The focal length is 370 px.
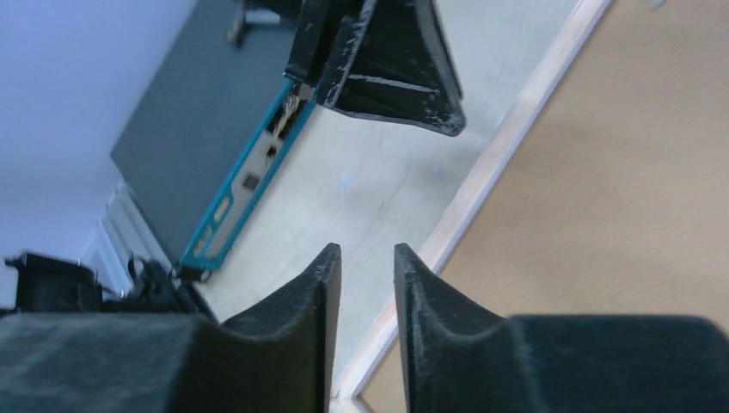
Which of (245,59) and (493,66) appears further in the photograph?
(245,59)

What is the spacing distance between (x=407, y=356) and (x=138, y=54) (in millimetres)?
587

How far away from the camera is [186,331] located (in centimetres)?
3.3

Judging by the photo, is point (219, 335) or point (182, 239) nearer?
point (219, 335)

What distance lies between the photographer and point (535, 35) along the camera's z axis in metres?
0.266

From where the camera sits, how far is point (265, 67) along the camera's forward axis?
0.370 m

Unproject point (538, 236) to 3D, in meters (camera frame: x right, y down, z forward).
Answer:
(0.097, 0.014, 0.217)

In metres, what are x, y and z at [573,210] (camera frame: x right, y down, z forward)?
(0.115, -0.001, 0.211)

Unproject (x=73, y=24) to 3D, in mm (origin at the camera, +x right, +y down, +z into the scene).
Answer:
(-364, -230, 451)

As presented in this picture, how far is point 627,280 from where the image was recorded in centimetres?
18.8

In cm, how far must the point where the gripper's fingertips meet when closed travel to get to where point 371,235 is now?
14.3

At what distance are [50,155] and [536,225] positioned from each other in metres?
0.601

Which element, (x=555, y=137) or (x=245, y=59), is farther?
(x=245, y=59)

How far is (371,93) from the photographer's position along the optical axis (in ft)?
0.654

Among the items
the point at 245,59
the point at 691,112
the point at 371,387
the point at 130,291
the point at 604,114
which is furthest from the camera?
the point at 130,291

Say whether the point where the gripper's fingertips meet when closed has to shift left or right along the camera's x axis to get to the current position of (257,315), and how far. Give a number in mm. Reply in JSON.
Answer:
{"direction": "left", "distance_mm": 22}

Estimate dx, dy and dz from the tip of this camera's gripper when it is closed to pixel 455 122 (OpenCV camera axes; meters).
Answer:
(0.049, -0.066, 0.060)

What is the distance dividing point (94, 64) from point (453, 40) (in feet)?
1.531

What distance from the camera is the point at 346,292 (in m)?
0.291

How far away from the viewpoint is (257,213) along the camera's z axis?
0.378 meters

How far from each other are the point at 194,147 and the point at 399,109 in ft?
0.928

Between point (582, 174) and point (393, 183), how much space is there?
133 millimetres

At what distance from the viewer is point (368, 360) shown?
25.9 centimetres

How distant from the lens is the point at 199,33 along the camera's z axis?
1.582ft

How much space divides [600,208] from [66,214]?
0.661 metres

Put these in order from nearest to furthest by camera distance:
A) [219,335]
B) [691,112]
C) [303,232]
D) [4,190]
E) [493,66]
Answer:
[219,335], [691,112], [493,66], [303,232], [4,190]

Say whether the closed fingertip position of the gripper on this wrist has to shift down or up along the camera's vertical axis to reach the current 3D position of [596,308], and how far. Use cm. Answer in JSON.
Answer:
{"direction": "down", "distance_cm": 3.4}
